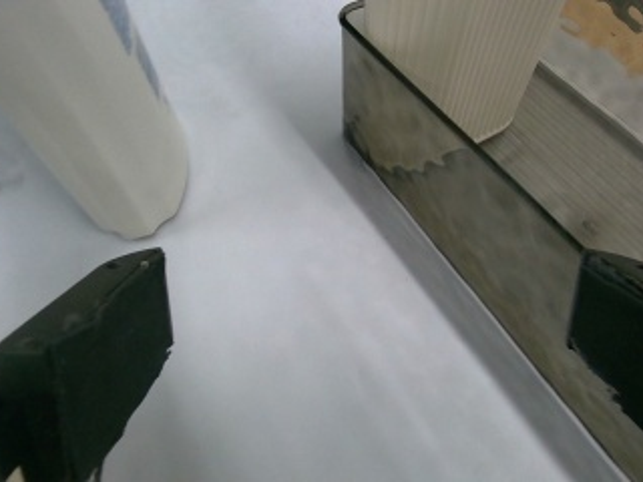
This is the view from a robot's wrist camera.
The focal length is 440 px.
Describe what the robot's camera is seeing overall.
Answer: The camera looks down at a pale surface between two dark, worn gripper fingers. An off-white object stands on the surface at the upper left, and a grey, see-through-looking tray runs along the right side. Another off-white object with a ridged surface stands inside the tray.
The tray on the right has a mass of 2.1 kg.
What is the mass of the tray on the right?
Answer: 2.1 kg
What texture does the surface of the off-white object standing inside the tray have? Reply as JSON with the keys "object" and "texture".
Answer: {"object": "off-white object inside the tray", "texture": "fine parallel ridges"}
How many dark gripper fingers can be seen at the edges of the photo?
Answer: Two
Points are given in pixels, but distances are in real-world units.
Quick check: how far is point x=123, y=392 from point x=232, y=231?
Answer: 16.1 cm
dist the spot seen at x=57, y=99 to the tray wall seen at x=467, y=231?
Answer: 16.7 cm
I'm trying to figure out if point x=123, y=392 or the tray wall seen at x=467, y=231 is closer to the camera. Which?
Answer: point x=123, y=392
Tell me how far into the scene the spot seen at x=57, y=99 sits, measured from the camera.
Answer: 15.7 cm
